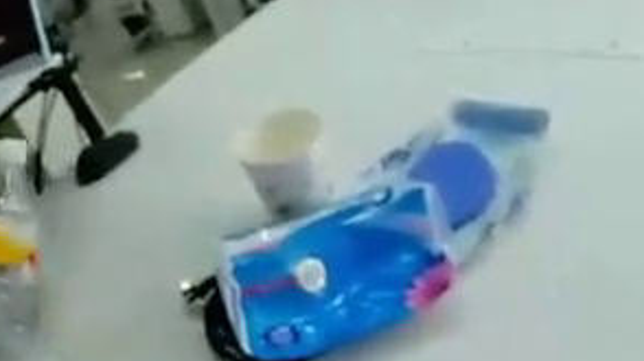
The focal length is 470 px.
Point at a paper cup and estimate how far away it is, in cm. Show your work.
Pixel: (277, 176)
Edges: (252, 181), (319, 148)
Size in the image = √((319 − 252)² + (181 − 148)²) = 75 px
Physical size ≈ 5.2 cm
Distance = focal length × physical size ÷ size in the image = 470 × 5.2 ÷ 75 = 32.6 cm
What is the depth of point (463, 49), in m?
0.518
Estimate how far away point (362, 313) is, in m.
0.251
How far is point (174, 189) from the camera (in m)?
0.490
